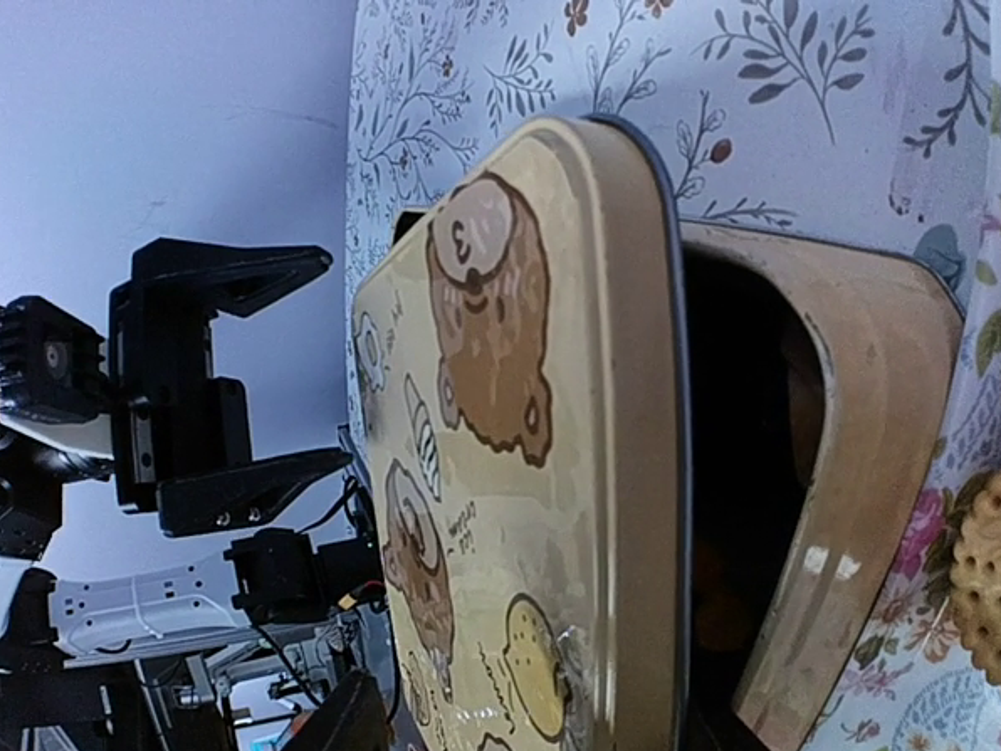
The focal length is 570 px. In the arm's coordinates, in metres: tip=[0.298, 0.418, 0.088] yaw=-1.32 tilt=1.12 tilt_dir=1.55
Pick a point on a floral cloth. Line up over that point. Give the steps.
Floral cloth: at (880, 125)
Spot straight below the gripper: (537, 685)
Gap right in the picture ≈ 0.018 m
Gap up in the picture ≈ 0.105 m
Picture right, in the arm's axes = (cos(yaw), sin(yaw)) = (cos(-1.32), sin(-1.32)) = (0.248, -0.969)
Picture up, in the arm's axes = (-sin(yaw), cos(yaw)) = (0.969, 0.248)
Move = gap right · picture right + gap up · picture up = 0.018 · (0.248, -0.969) + 0.105 · (0.969, 0.248) = (0.106, 0.009) m
New position = tip + move = (0.298, 0.418) + (0.106, 0.009) = (0.404, 0.427) m
Distance to move = √(0.106² + 0.009²) = 0.106 m
Lined up to begin with (within 0.02 m)? 0.106 ≥ 0.02, so no
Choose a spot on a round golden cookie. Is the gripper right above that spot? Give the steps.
Round golden cookie: at (1000, 553)
Spot straight below the gripper: (537, 685)
Gap right in the picture ≈ 0.054 m
Gap up in the picture ≈ 0.028 m
Picture right, in the arm's axes = (cos(yaw), sin(yaw)) = (cos(-1.32), sin(-1.32)) = (0.248, -0.969)
Picture up, in the arm's axes = (-sin(yaw), cos(yaw)) = (0.969, 0.248)
Move = gap right · picture right + gap up · picture up = 0.054 · (0.248, -0.969) + 0.028 · (0.969, 0.248) = (0.041, -0.045) m
New position = tip + move = (0.298, 0.418) + (0.041, -0.045) = (0.339, 0.373) m
Distance to move = √(0.041² + (-0.045)²) = 0.061 m
Lined up (within 0.02 m)? 0.061 ≥ 0.02, so no
